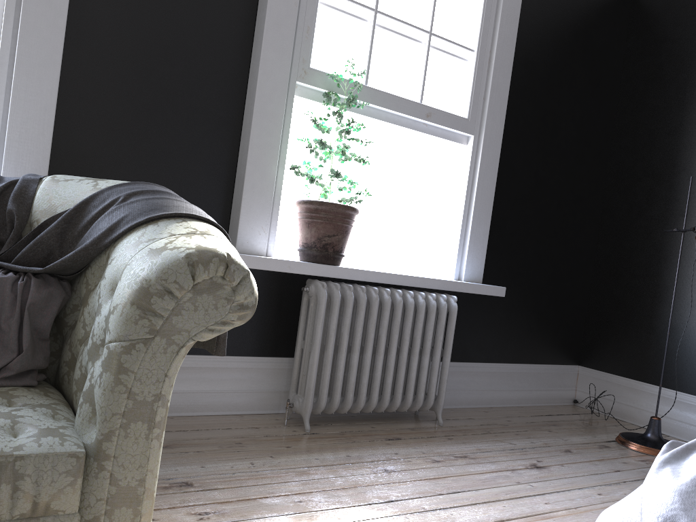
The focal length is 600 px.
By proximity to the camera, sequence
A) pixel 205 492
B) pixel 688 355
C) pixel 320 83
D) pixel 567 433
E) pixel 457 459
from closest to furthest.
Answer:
pixel 205 492 → pixel 457 459 → pixel 320 83 → pixel 567 433 → pixel 688 355

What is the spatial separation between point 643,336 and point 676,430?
0.72 m

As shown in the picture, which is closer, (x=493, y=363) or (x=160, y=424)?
(x=160, y=424)

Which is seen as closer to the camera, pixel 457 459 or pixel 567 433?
pixel 457 459

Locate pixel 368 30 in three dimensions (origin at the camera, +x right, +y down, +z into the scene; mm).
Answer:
(124, -1445, 3596)

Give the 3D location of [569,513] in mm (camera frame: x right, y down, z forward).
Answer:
(960, 1040, 2607)

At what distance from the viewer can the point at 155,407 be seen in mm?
1514

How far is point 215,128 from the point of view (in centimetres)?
324

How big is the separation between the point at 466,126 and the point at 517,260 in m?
1.15

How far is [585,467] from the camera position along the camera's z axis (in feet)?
10.9

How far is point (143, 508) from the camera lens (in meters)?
1.52

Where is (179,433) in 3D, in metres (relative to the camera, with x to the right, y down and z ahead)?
(-0.82, 0.79, 2.95)

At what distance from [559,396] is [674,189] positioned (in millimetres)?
1836

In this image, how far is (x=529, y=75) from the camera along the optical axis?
14.7 ft

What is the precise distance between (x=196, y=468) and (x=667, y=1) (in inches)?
192

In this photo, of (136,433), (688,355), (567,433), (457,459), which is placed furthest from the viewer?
(688,355)

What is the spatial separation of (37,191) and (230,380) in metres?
1.60

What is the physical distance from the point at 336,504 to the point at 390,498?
0.86 feet

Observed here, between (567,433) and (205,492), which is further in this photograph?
(567,433)

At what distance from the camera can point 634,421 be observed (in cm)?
459

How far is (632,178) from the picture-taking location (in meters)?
4.85

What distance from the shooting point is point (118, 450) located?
4.87 ft

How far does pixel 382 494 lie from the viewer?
8.32 feet
